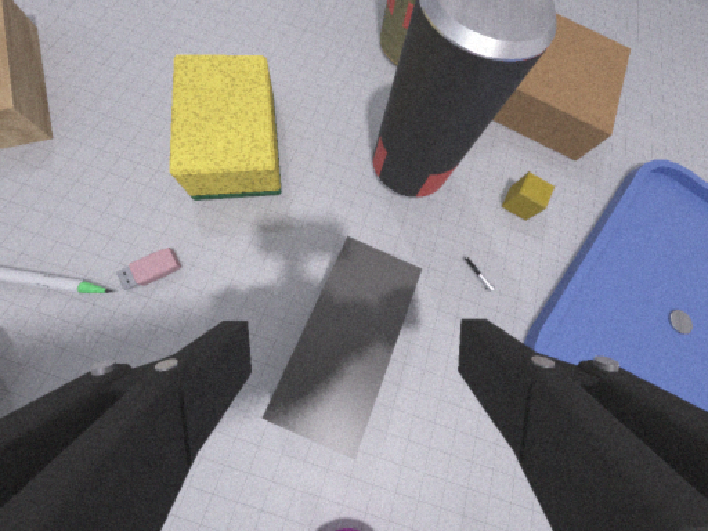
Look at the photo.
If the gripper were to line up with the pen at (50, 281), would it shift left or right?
left
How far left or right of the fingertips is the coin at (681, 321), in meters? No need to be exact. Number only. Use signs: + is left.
-0.26
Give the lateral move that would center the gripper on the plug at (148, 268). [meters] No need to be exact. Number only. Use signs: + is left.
0.14
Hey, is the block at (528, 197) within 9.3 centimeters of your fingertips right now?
no
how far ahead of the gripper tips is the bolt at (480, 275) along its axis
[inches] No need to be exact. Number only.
4
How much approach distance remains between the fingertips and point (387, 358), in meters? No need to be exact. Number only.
0.05
